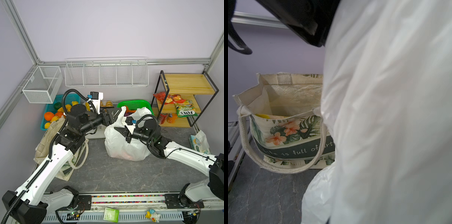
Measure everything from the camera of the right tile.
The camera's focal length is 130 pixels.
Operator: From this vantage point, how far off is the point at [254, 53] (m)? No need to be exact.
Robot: 0.50 meters
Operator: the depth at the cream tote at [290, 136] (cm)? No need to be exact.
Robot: 32 centimeters
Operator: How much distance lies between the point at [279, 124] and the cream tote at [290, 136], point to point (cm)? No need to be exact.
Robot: 5 centimeters
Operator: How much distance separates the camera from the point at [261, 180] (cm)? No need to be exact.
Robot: 41 centimeters
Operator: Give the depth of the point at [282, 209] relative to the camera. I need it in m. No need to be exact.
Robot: 0.34 meters
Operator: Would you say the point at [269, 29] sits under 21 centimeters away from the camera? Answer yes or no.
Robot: no
